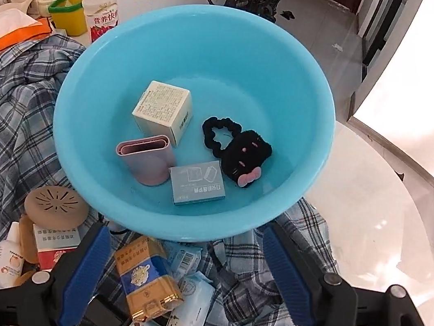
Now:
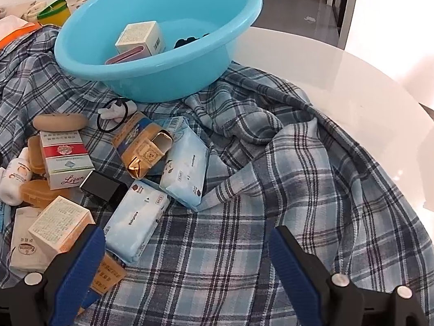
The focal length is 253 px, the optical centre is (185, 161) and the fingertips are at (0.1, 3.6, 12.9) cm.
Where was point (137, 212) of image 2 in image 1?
out of view
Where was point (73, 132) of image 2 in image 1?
[72, 230]
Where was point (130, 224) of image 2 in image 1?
out of view
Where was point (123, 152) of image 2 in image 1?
[128, 292]
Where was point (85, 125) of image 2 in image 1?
[84, 220]
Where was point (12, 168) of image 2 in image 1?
[4, 258]
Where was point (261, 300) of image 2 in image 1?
out of view
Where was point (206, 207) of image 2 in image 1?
out of view
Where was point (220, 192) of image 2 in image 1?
out of view
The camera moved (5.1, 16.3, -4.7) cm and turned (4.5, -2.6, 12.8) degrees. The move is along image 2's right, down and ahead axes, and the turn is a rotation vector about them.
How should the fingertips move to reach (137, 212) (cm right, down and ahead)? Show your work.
Same point in image 1: out of view, so can't triangulate
Depth ≈ 23.7 cm
Right of the camera ≈ -4.7 cm
Down from the camera ≈ 4.9 cm
Offset = (right, down, depth) - fingertips = (-4.7, 4.9, 23.7) - (0.1, 3.6, 12.9) = (-4.8, 1.3, 10.8) cm
Between the fingers? no
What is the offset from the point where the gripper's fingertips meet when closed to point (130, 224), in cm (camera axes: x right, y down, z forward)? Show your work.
Same point in image 1: out of view, so can't triangulate
Depth ≈ 23.0 cm
Right of the camera ≈ -5.2 cm
Down from the camera ≈ 6.0 cm
Offset = (right, down, depth) - fingertips = (-5.2, 6.0, 23.0) - (0.1, 3.6, 12.9) = (-5.3, 2.4, 10.1) cm
Between the fingers? no
